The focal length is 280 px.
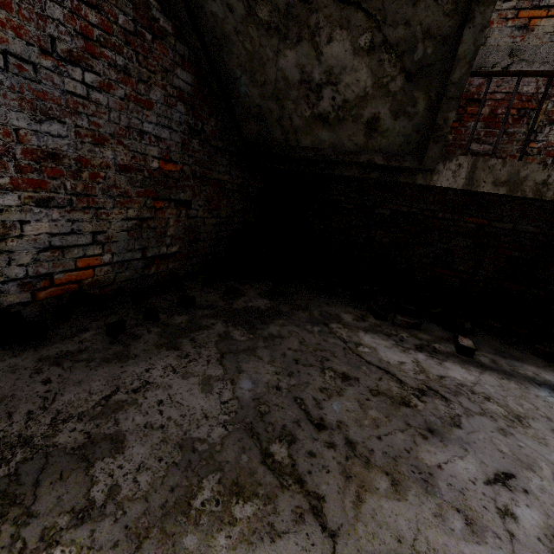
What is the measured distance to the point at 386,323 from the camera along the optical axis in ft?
9.71

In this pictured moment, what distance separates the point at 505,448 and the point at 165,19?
389 cm

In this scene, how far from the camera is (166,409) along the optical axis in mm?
1415

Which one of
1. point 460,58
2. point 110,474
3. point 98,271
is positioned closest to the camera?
point 110,474

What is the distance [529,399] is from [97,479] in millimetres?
2691

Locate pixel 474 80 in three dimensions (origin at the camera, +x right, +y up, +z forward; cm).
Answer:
(281, 280, 394)

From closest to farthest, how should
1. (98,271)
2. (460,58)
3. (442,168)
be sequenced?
(460,58), (98,271), (442,168)

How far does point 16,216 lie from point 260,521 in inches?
85.7

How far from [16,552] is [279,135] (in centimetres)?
363

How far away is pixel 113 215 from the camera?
236cm

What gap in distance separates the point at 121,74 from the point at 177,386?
2.33m

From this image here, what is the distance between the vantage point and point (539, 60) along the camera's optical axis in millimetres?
3641

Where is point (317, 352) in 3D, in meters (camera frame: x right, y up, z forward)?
(0.31, -0.59, 2.17)

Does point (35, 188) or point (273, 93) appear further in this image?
point (273, 93)

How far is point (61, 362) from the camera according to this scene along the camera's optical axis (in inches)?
63.7

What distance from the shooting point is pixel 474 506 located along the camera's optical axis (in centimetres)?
118

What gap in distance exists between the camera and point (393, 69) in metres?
2.24

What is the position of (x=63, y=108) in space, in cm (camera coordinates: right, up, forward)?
(-142, 112, 184)

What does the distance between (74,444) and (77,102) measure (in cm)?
211

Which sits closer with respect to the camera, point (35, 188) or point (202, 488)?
point (202, 488)

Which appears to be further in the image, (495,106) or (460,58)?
(495,106)

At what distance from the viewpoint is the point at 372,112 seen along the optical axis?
2.63 metres

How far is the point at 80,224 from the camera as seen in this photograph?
2127mm
